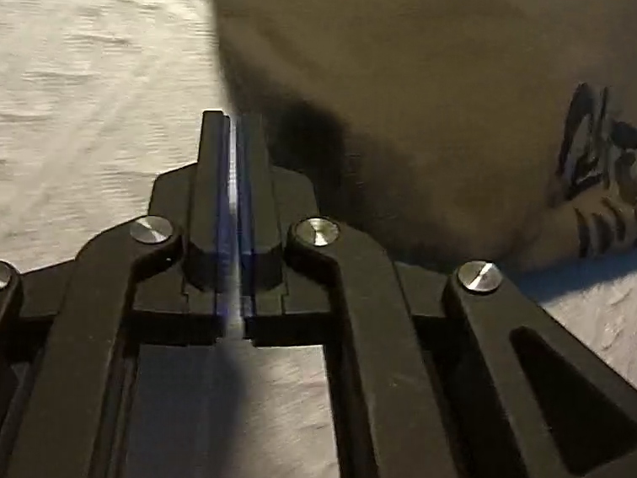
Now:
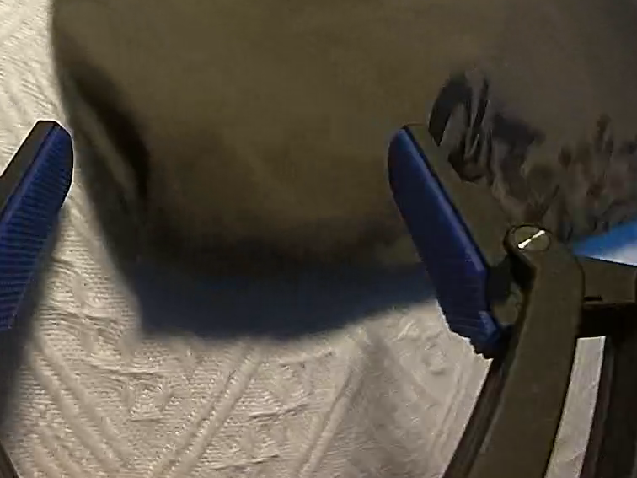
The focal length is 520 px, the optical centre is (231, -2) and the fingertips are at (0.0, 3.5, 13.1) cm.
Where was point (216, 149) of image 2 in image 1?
[390, 161]
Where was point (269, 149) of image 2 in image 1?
[434, 161]
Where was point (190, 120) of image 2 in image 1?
[363, 134]
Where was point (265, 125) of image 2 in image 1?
[428, 137]
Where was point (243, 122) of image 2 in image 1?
[409, 135]
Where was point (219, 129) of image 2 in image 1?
[390, 142]
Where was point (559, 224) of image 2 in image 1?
out of view
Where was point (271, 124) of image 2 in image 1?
[433, 136]
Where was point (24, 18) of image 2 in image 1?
[187, 44]
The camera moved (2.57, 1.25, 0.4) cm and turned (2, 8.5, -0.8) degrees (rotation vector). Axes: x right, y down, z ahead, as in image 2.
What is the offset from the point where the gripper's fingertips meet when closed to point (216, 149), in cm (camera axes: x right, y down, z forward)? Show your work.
Same point in image 1: (390, 161)
Lens distortion: too large to triangulate
Estimated depth ≈ 13.4 cm
Right of the camera = (x - centre x) · depth / focal length = (216 - 231) · 13.4 / 520 = -0.4 cm
Down from the camera = (y - centre y) · depth / focal length = (149 - (-2)) · 13.4 / 520 = 3.9 cm
From the fingertips = (right, down, depth) - fingertips = (-0.4, 3.9, 13.4) - (0.0, 3.5, 13.1) = (-0.4, 0.4, 0.3) cm
Is that point where the fingertips would close? yes
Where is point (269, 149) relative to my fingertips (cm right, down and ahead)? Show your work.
Same point in image 1: (434, 161)
Lens distortion: too large to triangulate
Estimated depth ≈ 13.9 cm
Right of the camera ≈ 1.0 cm
Down from the camera ≈ 4.2 cm
From the fingertips = (right, down, depth) - fingertips = (1.0, 4.2, 13.9) - (0.0, 3.5, 13.1) = (1.0, 0.7, 0.8) cm
Is that point where the fingertips would close? maybe
